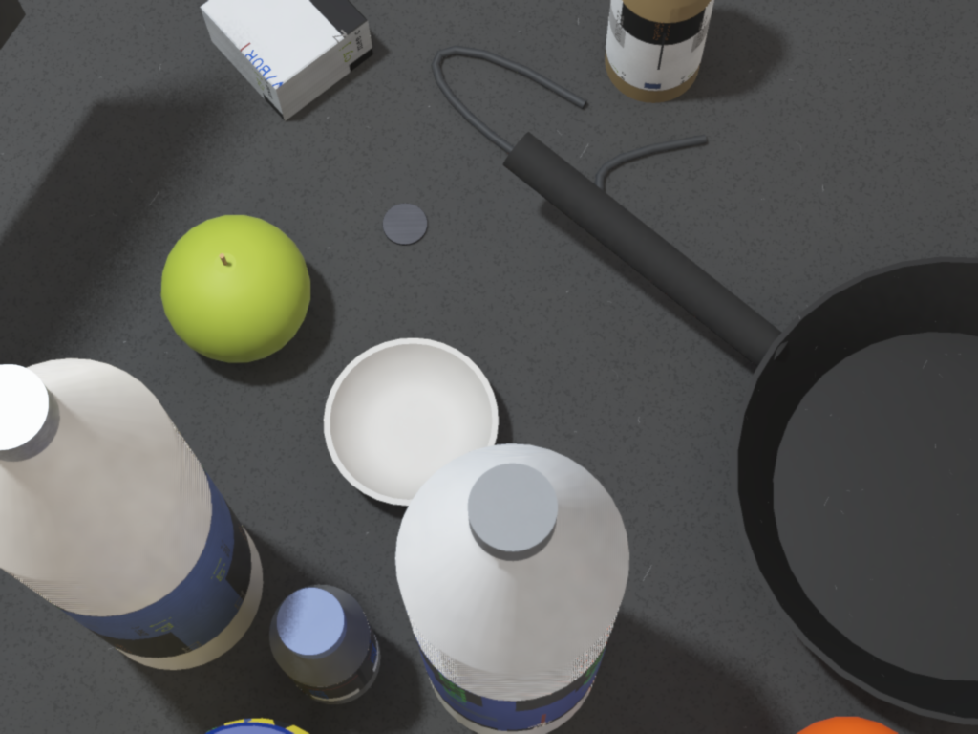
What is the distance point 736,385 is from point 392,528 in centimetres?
19.9

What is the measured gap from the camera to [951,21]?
3.141ft

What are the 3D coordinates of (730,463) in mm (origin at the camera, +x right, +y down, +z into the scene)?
(127, 51, 876)

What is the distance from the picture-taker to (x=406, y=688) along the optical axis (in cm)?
84.1

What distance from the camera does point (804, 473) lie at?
2.852ft

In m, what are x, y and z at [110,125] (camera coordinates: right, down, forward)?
(-0.215, -0.137, 0.943)

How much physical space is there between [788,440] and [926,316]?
10.1 centimetres

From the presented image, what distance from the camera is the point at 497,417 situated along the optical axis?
0.859 m

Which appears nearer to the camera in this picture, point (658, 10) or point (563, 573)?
point (563, 573)

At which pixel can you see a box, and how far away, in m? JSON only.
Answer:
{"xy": [289, 45], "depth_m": 0.913}

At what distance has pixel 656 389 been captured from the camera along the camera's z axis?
88.9 centimetres

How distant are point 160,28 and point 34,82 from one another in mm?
78

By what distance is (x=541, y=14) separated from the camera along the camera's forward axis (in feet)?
3.157

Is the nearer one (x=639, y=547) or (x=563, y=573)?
(x=563, y=573)

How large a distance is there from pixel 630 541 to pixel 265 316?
22.1 cm

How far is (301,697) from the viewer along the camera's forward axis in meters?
0.840

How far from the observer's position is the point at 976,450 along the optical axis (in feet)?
2.861

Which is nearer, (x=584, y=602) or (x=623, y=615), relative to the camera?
(x=584, y=602)
